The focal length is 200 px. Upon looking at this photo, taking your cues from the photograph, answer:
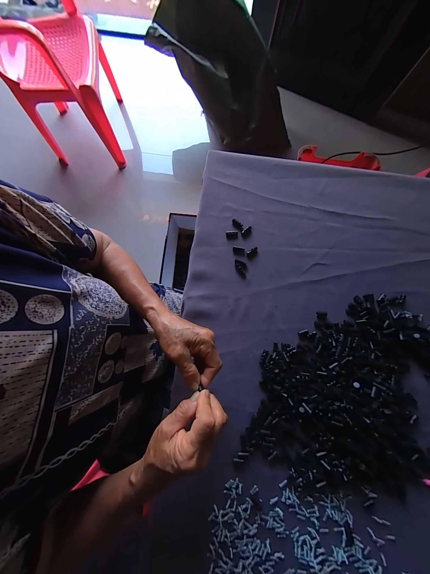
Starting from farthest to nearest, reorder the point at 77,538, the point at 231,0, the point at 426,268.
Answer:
1. the point at 231,0
2. the point at 426,268
3. the point at 77,538

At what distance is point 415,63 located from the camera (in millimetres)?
888

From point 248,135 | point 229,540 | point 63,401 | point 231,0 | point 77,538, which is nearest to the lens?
point 63,401

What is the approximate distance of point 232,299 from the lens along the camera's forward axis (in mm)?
393

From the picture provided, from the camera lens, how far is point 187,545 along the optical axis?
0.33m

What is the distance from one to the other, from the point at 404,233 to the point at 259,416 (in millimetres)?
481

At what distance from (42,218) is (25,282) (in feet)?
0.25

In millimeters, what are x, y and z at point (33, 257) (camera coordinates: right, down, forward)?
(-171, -27, 187)

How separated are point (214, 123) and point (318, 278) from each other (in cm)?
99.1

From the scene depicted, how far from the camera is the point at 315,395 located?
34.8cm

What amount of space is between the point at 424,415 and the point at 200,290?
0.47 meters

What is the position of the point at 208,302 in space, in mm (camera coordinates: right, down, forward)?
(-12, 30, 389)

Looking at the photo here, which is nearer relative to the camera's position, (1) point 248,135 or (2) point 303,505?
(2) point 303,505

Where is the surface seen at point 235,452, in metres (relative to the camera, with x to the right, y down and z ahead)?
(0.035, 0.282, 0.340)

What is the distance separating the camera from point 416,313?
393 millimetres

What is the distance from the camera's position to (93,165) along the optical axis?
1.45m

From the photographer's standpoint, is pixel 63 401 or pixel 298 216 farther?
pixel 298 216

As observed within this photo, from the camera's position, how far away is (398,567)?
12.52 inches

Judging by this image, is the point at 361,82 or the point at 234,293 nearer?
the point at 234,293

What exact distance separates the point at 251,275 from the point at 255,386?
0.21 m

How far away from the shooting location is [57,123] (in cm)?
119.1

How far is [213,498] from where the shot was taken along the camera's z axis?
1.073 feet

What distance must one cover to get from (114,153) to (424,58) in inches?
57.61
